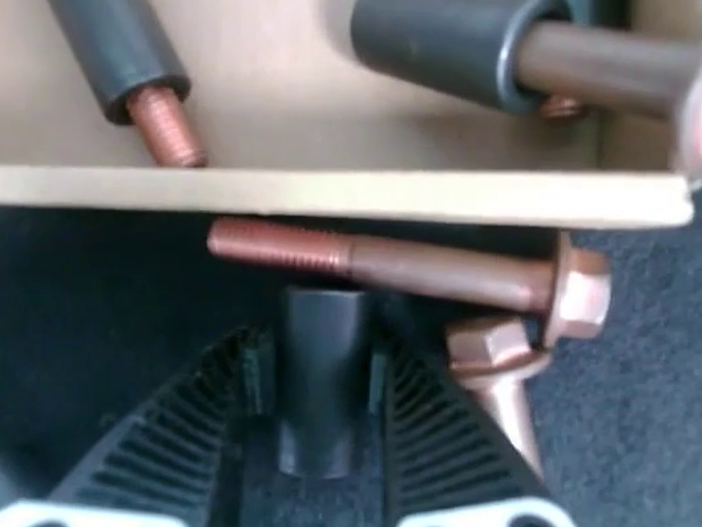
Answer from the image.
Tell me the distance between the short black sleeve @ x=321, y=394 and the point at x=113, y=501.
=> 43 millimetres.
How much distance separates the camera from the short black sleeve @ x=321, y=394?
=> 114 millimetres.
Depth to the point at x=132, y=458, please.
=> 89 millimetres.
How far does the point at x=56, y=265 lie from the point of view of this shot?
=> 121 millimetres.
Answer this for the image: the point at x=182, y=390 closer to the camera than the point at x=1, y=367?
=> Yes.
How much depth separates the point at x=113, y=501 from the point at x=214, y=324?
=> 40 millimetres.
Depth to the point at x=384, y=373, please.
=> 113 millimetres.
